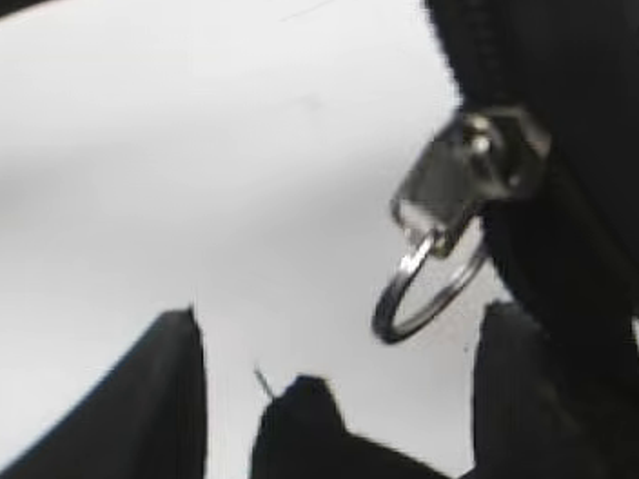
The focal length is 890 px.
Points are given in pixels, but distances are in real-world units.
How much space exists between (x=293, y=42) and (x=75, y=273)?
0.137m

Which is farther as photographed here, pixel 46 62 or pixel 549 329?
pixel 46 62

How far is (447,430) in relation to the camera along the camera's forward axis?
11.76 inches

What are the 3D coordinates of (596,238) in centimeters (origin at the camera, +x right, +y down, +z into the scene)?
(3.0, 0.0, 9.5)

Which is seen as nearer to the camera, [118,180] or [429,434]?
[429,434]

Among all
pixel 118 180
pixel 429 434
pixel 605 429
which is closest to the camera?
pixel 605 429

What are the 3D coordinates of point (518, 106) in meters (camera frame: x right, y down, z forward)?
(0.020, -0.014, 0.089)

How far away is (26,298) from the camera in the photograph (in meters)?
0.369

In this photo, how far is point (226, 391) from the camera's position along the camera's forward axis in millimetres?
327

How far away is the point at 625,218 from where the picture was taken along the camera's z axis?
0.093m

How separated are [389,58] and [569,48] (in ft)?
0.970

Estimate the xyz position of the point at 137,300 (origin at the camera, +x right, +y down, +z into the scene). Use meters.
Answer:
(-0.072, 0.024, 0.355)

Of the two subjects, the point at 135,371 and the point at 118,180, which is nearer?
the point at 135,371

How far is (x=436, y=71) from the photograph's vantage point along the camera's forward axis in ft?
1.204

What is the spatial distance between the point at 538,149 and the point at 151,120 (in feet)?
1.059

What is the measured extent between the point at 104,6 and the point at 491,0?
15.09 inches

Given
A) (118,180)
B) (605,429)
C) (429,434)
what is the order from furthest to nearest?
(118,180) → (429,434) → (605,429)

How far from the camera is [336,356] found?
321 mm

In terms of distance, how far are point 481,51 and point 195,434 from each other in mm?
59

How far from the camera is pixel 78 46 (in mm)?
429

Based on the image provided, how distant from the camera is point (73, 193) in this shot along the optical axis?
1.272ft

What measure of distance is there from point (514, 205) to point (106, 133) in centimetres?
32.7

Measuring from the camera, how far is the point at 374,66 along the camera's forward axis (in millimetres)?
376
